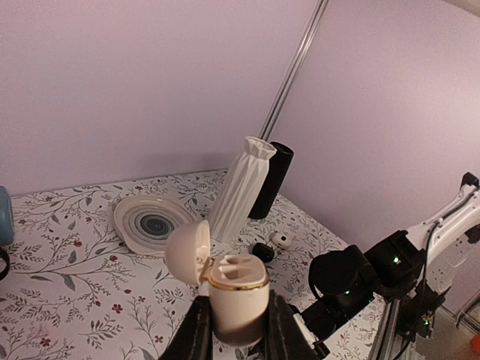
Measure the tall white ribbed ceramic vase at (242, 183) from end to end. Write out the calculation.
True span ≈ 24.5 cm
Opposite edges: (217, 240), (262, 140)
Span in pixels = √((262 - 217)² + (240 - 140)²) = 110 px
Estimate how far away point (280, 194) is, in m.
0.94
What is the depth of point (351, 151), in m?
0.82
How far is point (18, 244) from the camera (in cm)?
32.3
